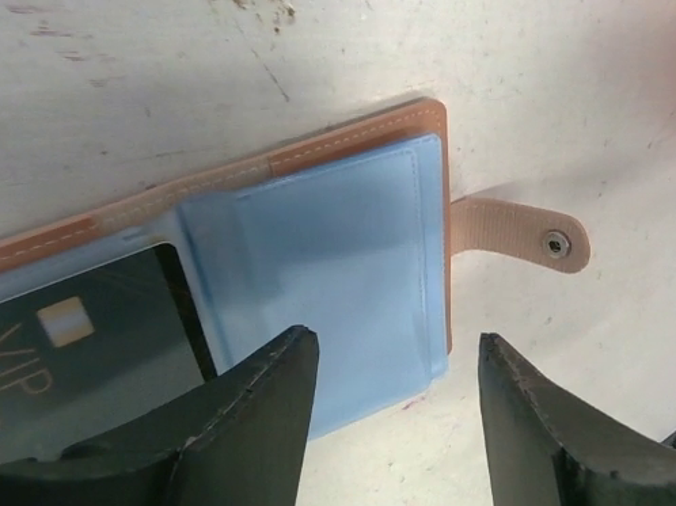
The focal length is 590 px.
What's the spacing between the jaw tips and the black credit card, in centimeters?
8.0
